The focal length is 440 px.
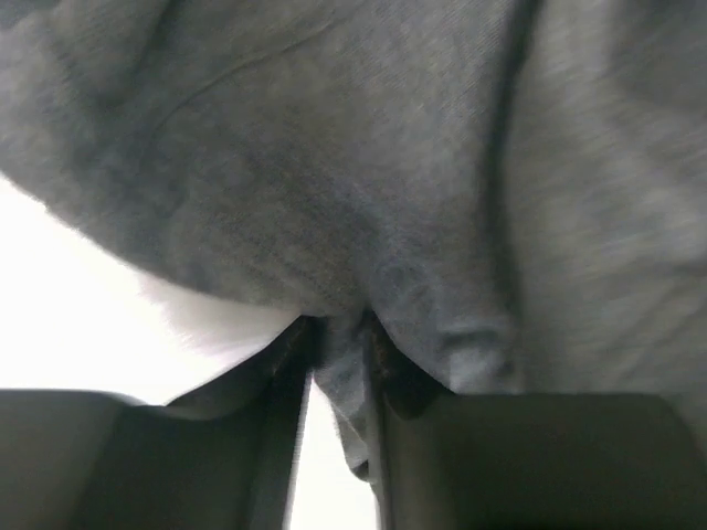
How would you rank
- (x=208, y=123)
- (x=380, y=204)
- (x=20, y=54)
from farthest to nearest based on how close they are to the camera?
(x=380, y=204)
(x=208, y=123)
(x=20, y=54)

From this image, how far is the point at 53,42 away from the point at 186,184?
4.0cm

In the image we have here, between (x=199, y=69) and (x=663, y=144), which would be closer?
(x=199, y=69)

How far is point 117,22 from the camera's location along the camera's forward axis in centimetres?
9.0

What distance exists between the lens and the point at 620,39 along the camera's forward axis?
0.397 feet

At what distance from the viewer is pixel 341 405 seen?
0.161 meters

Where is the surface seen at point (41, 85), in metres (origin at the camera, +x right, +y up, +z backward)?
(-0.066, 0.038, -0.090)

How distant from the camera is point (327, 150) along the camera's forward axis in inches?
4.77

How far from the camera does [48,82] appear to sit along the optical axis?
91 mm

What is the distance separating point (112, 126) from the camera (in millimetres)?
102

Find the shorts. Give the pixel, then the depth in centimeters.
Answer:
[331, 199], 12.8 centimeters

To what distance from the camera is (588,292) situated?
153 millimetres

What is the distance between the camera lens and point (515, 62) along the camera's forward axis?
12.2cm

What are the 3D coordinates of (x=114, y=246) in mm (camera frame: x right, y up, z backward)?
(-63, 6, -114)

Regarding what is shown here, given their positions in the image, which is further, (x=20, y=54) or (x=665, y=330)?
(x=665, y=330)

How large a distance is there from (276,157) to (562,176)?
91 millimetres

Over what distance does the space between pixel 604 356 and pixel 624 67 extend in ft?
0.330

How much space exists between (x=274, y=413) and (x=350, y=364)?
0.241ft
